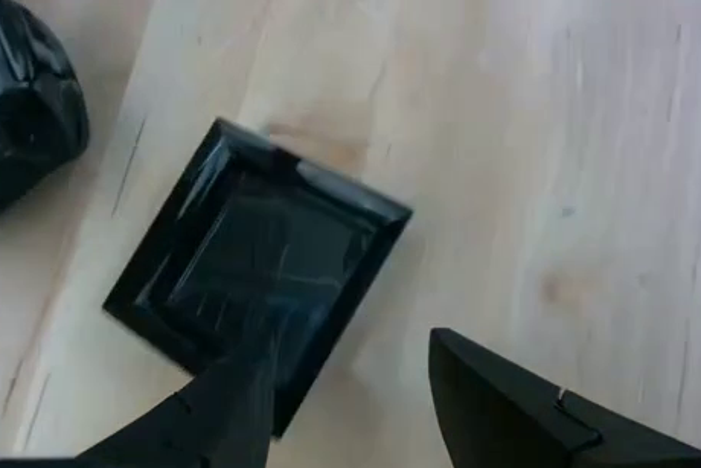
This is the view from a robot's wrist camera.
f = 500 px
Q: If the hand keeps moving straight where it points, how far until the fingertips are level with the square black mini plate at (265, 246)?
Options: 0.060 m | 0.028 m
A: 0.028 m
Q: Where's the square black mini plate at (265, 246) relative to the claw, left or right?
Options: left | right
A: left
